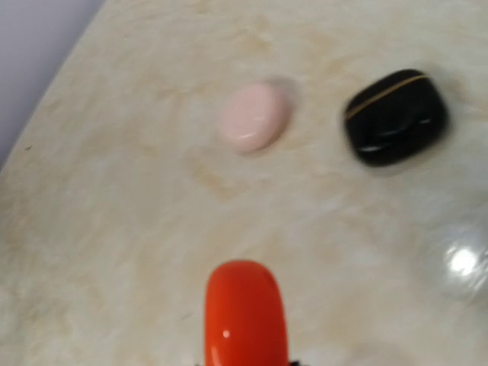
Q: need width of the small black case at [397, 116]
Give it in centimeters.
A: 5.0 centimeters
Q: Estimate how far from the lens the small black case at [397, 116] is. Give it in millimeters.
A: 179 millimeters
